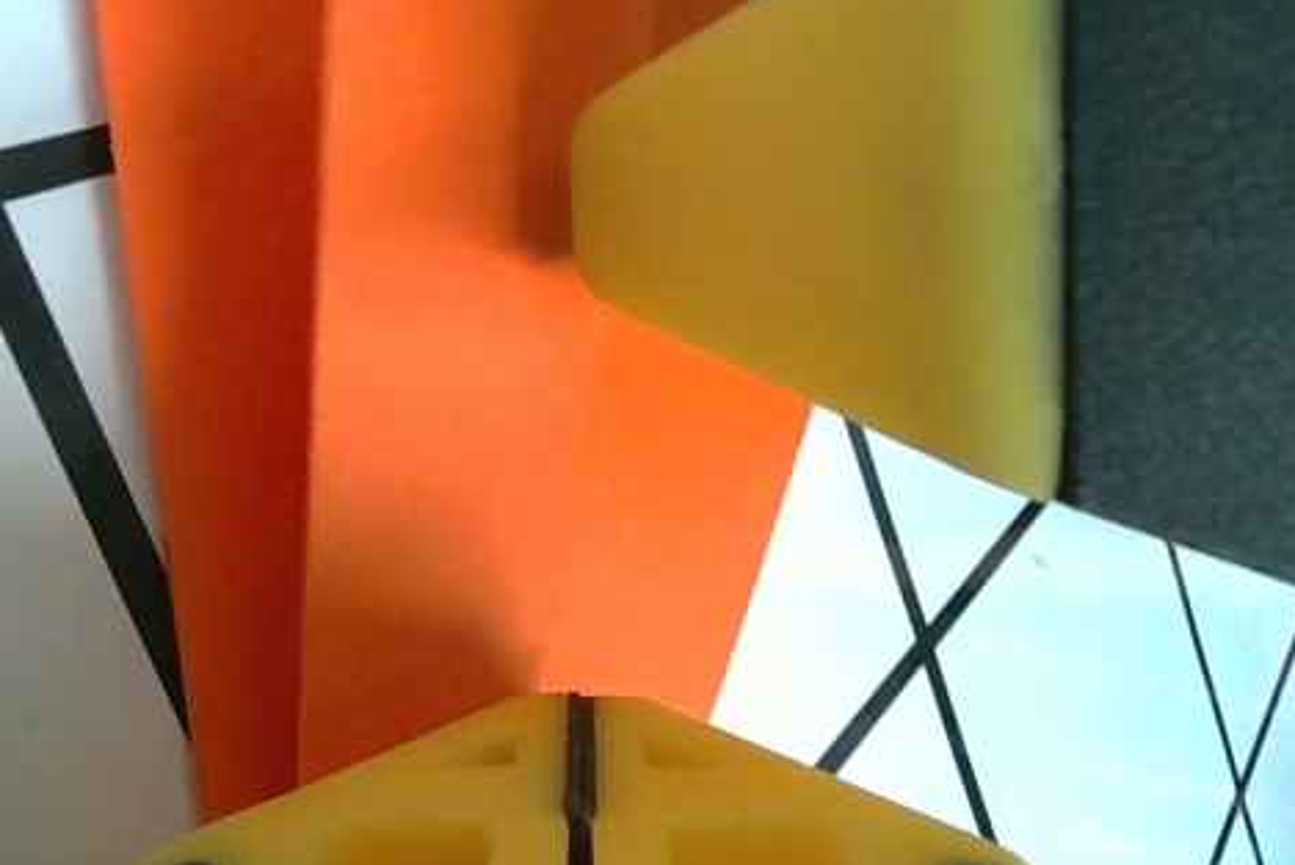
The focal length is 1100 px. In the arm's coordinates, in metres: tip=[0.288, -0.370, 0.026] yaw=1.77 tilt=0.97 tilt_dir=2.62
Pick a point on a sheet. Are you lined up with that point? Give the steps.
Sheet: pixel (490, 426)
Where the gripper would land if lowered vertically: (458, 728)
Gap right in the image ≈ -0.007 m (measured in the arm's xy plane; from this camera angle, the point appears right of the landing spot)
Gap up in the image ≈ 0.028 m
Image right, in the arm's axes = (cos(yaw), sin(yaw)) = (cos(1.77), sin(1.77)) = (-0.198, 0.980)
Image up, in the arm's axes = (-sin(yaw), cos(yaw)) = (-0.980, -0.198)
Move = gap right × image right + gap up × image up = -0.007 × (-0.198, 0.980) + 0.028 × (-0.980, -0.198) = (-0.026, -0.012) m
Target = tip + move = (0.288, -0.370) + (-0.026, -0.012) = (0.262, -0.382) m
Length of the move = √((-0.026)² + (-0.012)²) = 0.029 m
Lined up (within 0.02 m)? 0.029 ≥ 0.02, so no
